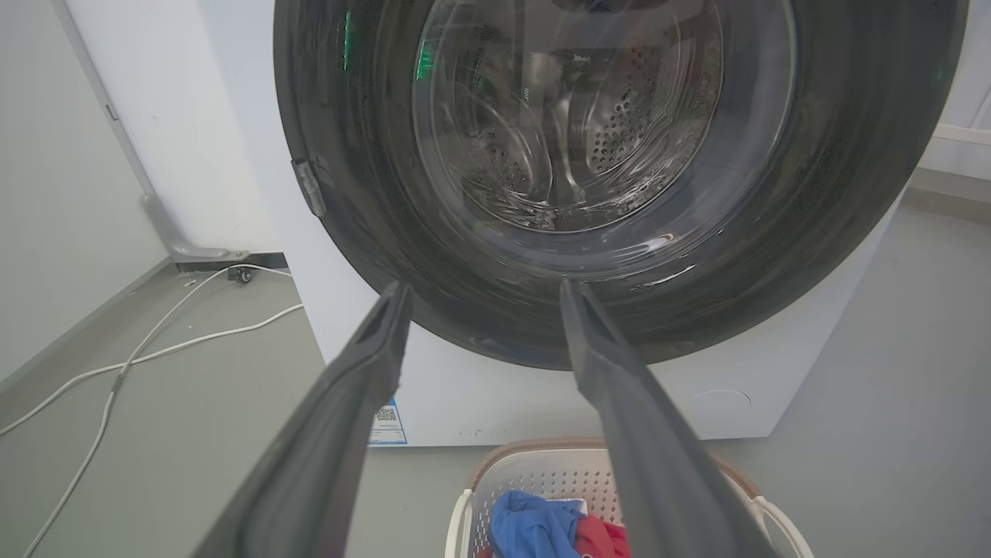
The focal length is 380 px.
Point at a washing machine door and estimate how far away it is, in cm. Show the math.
Pixel: (813, 194)
Opposite edges: (299, 184), (904, 184)
Size in the image = 904 - 299 = 605 px
True size ≈ 48.3 cm
Depth = focal length * true size / size in the image = 380 * 48.3 / 605 = 30.3 cm
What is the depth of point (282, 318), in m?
0.905
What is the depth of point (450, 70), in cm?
31.5
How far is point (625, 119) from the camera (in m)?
0.359
